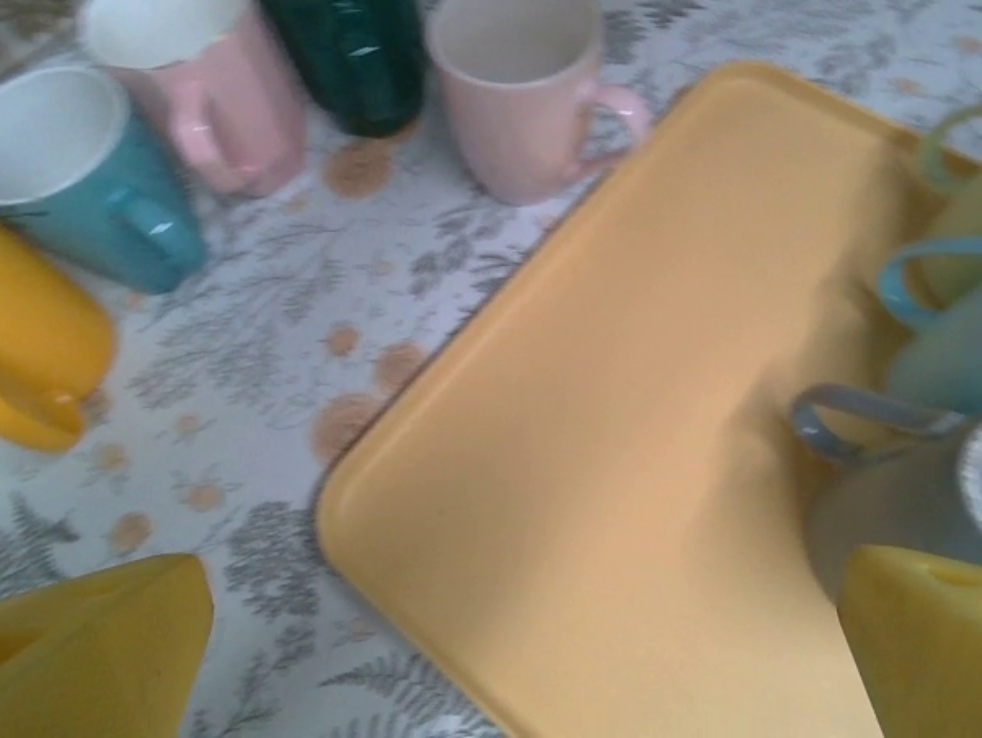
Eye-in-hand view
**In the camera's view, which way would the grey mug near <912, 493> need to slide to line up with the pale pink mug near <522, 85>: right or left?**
Left

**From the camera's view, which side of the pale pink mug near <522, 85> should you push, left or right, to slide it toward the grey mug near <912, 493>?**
Left

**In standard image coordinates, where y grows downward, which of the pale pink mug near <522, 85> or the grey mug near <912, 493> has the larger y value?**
The grey mug

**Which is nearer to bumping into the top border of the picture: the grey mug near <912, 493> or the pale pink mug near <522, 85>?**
The pale pink mug

